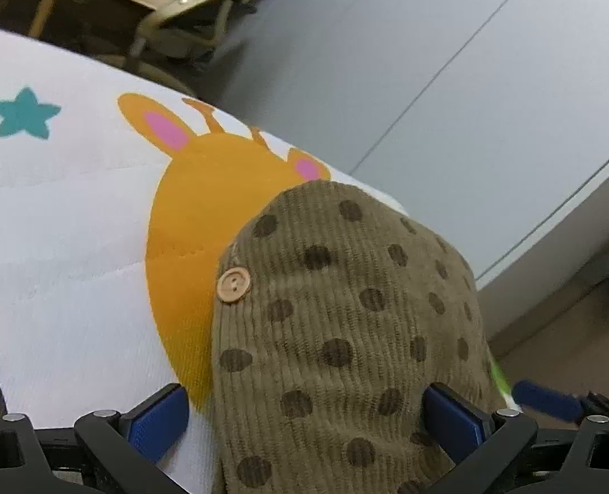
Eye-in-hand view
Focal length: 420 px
Estimate the distance between the camera and the wooden button at (235, 283). Give it in centimetres. Return JSON.
Answer:
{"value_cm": 14.8}
What distance separates the spot at (30, 7) from the camera, in centimetres? Return JSON.
Answer:
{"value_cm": 108.7}
please estimate depth for the olive corduroy garment at (330, 323)
Give it in centimetres. Return JSON.
Answer:
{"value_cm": 13.8}
